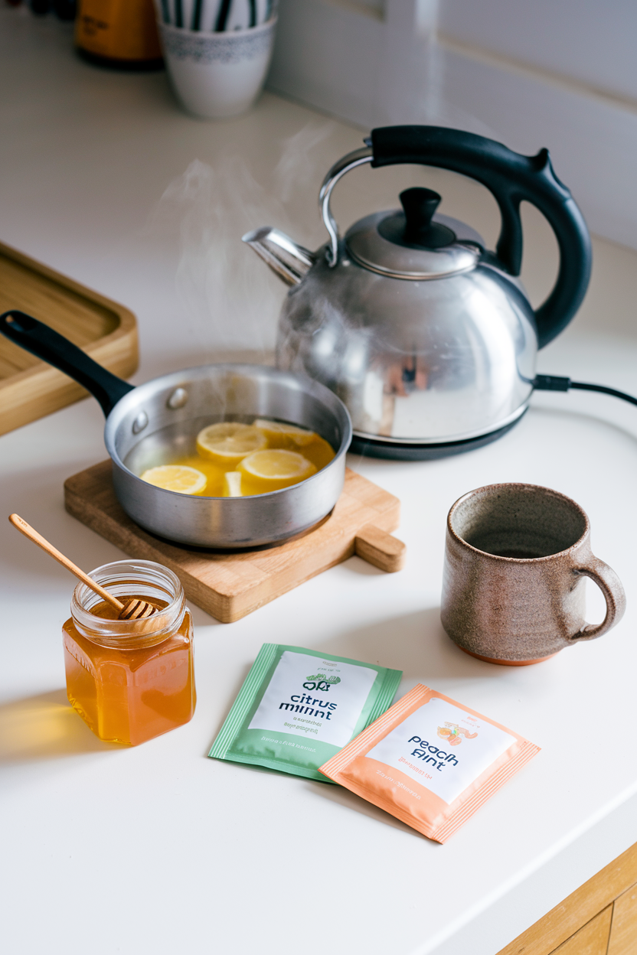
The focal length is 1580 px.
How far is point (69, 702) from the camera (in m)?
0.818
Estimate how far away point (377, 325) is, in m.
0.959
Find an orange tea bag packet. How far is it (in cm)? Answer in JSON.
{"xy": [429, 762], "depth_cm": 77.8}
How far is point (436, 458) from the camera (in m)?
1.009
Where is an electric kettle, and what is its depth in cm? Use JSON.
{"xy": [427, 298], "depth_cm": 96.0}
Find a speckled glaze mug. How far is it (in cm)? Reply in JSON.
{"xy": [521, 574], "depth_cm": 79.6}
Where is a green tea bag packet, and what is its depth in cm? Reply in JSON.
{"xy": [302, 708], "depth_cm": 81.1}
